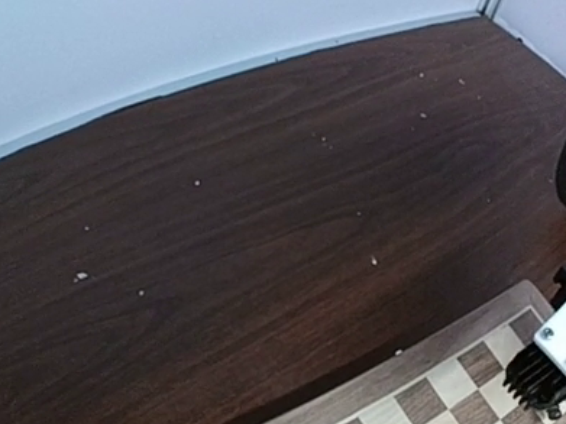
Between the spot at 115,201 and the spot at 379,16, what's closest to the camera?
the spot at 115,201
need distance the spot at 516,54 to the spot at 366,298
53.2 cm
Estimate depth: the spot at 31,18.
40.0 cm
Find the depth of the spot at 366,298.
39.8 cm
Work out how much farther the spot at 290,152 lies from the camera than the spot at 193,245 does.
7.9 cm
